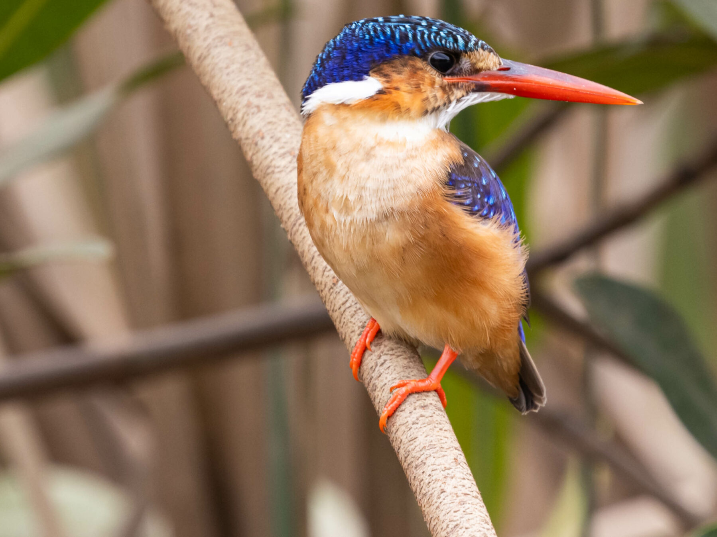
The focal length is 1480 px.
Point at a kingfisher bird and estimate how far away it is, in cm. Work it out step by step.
Position in the image: (424, 195)
Opposite edges: (387, 18), (445, 404)
Size in the image = √((445 − 387)² + (404 − 18)²) = 390 px
Actual size ≈ 7.9 cm
Distance from the camera = focal length × actual size ÷ size in the image = 1480 × 7.9 ÷ 390 = 30.0 cm
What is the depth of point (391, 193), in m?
0.301
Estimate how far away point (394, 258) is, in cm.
29.9
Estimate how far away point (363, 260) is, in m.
0.295
